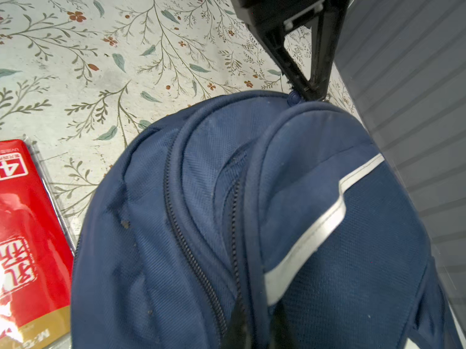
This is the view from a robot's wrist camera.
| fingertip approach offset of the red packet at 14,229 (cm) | 7 |
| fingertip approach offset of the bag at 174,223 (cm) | 3 |
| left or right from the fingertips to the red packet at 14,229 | left |
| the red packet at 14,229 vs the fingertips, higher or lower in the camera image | higher |
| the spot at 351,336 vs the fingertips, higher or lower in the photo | lower |
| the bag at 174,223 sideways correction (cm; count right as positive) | -4 |
